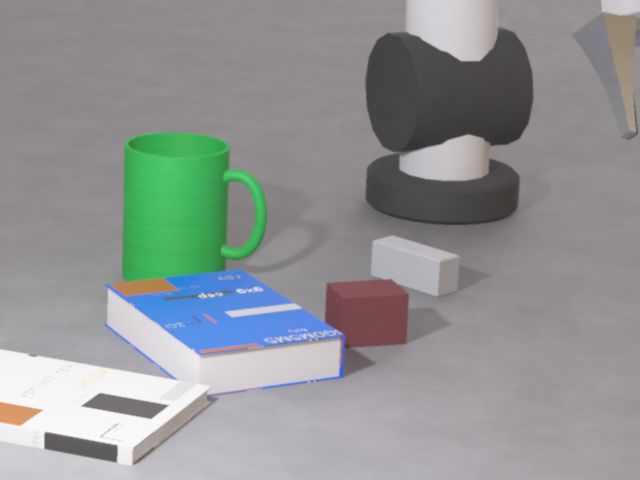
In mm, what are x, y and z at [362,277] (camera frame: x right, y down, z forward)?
(36, 31, 1855)

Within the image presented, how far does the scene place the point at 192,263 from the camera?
179.3 centimetres

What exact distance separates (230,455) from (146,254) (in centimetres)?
36.4

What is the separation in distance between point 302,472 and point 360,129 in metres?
0.966

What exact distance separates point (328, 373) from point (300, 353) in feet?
0.099

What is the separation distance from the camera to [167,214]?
177.8cm

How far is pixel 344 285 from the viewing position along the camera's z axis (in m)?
1.697

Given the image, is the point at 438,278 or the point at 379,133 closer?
the point at 438,278

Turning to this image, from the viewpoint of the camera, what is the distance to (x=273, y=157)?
7.325ft

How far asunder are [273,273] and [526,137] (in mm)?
588

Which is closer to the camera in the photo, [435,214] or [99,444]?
[99,444]

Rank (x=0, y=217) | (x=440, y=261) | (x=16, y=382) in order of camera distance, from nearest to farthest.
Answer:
1. (x=16, y=382)
2. (x=440, y=261)
3. (x=0, y=217)

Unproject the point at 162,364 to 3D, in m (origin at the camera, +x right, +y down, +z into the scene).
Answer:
(-0.115, 0.091, 1.617)

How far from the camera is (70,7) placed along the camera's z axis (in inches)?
116.71

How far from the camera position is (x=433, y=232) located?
6.547 ft

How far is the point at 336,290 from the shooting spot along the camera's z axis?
5.525ft

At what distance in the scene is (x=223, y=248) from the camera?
1812 millimetres

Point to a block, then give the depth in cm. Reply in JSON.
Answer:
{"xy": [415, 266], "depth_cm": 182.1}
